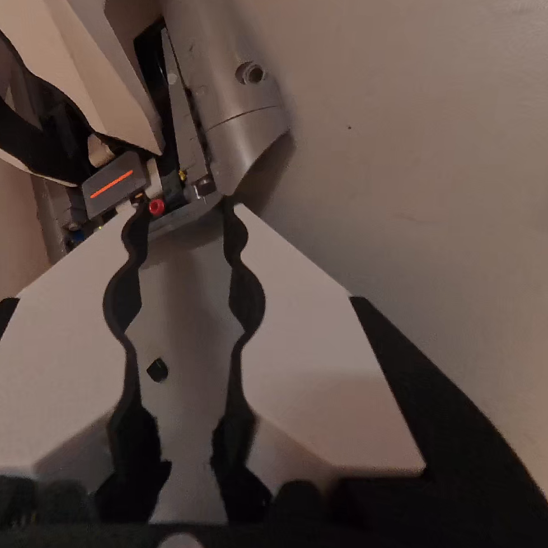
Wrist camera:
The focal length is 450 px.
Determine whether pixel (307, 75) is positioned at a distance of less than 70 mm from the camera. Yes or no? no
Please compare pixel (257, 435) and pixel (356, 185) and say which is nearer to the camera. pixel (257, 435)
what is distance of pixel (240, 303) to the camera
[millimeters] 110
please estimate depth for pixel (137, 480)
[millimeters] 189
